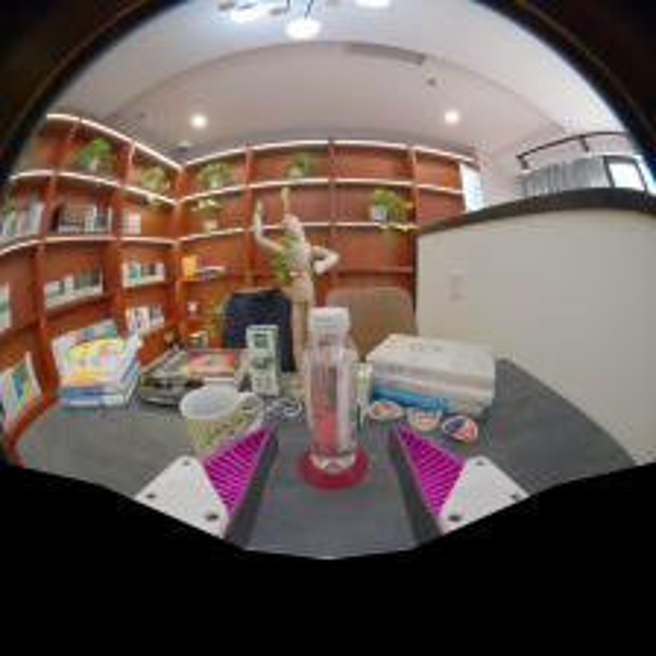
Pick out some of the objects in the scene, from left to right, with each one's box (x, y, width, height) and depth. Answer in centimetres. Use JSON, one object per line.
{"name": "wooden bookshelf", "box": [0, 111, 474, 349], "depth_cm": 220.3}
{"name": "patterned ceramic mug", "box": [179, 387, 85, 73], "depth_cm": 30.3}
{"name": "potted green plant", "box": [196, 161, 35, 26], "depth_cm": 200.8}
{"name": "potted green plant", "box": [202, 296, 26, 41], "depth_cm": 245.5}
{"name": "green white box", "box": [246, 325, 35, 70], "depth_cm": 45.1}
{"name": "wooden mannequin figure", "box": [252, 187, 88, 214], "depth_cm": 40.6}
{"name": "potted green plant", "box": [287, 152, 29, 27], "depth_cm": 207.1}
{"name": "red round coaster", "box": [299, 448, 67, 41], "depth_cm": 26.1}
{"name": "clear plastic bottle", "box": [305, 308, 52, 166], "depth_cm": 23.7}
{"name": "brown chair", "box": [325, 287, 94, 76], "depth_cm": 107.8}
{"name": "book", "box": [366, 334, 129, 56], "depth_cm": 41.3}
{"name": "potted green plant", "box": [369, 187, 44, 56], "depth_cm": 211.6}
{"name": "book", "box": [372, 384, 111, 35], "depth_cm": 41.8}
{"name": "book", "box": [372, 369, 123, 38], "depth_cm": 34.3}

